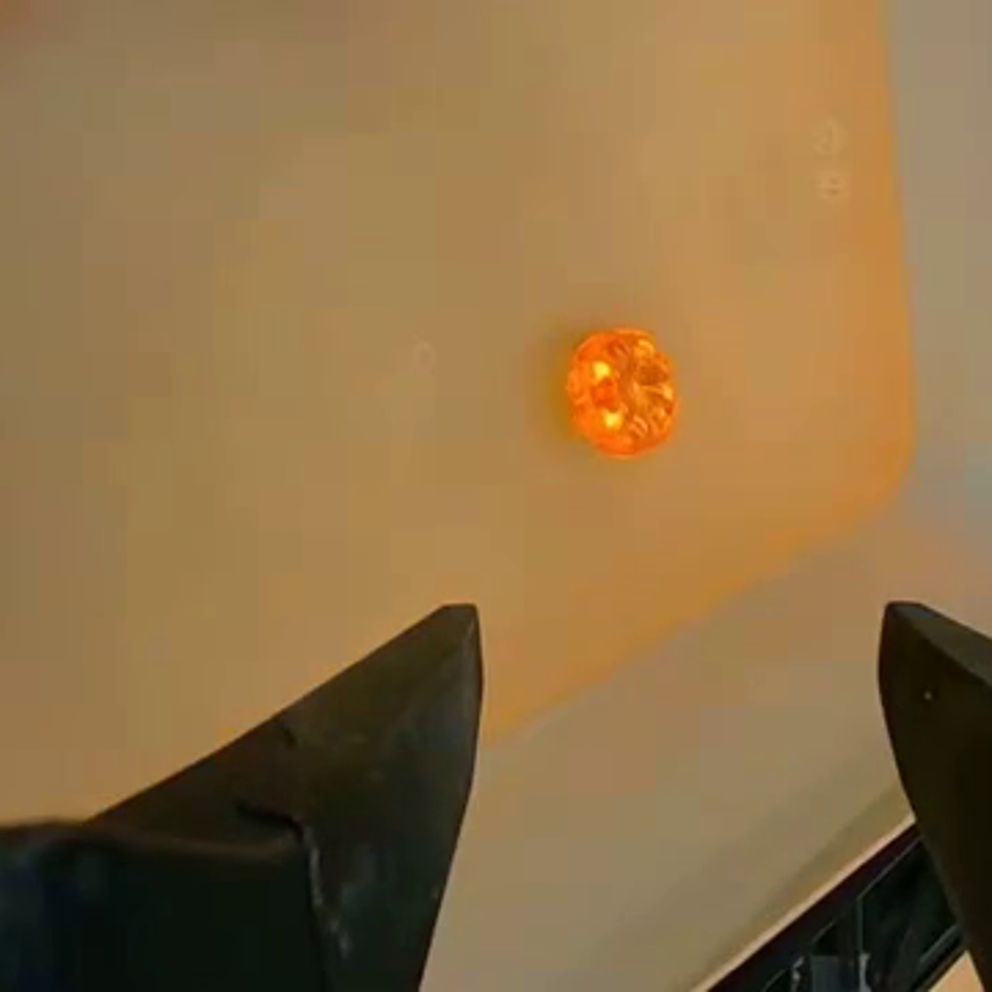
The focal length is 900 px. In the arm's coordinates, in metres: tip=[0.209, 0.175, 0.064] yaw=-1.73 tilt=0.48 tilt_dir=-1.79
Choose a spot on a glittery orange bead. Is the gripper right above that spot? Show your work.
Glittery orange bead: pixel (618, 389)
Spot straight below the gripper: (488, 464)
Offset right in the image ≈ 0.024 m
Offset up in the image ≈ 0.012 m
Image right, in the arm's axes = (cos(yaw), sin(yaw)) = (cos(-1.73), sin(-1.73)) = (-0.159, -0.987)
Image up, in the arm's axes = (-sin(yaw), cos(yaw)) = (0.987, -0.159)
Move = offset right × image right + offset up × image up = 0.024 × (-0.159, -0.987) + 0.012 × (0.987, -0.159) = (0.008, -0.026) m
Goal = tip + move = (0.209, 0.175) + (0.008, -0.026) = (0.217, 0.149) m
Length of the move = √(0.008² + (-0.026)²) = 0.027 m
Lined up (within 0.02 m)? 0.027 ≥ 0.02, so no
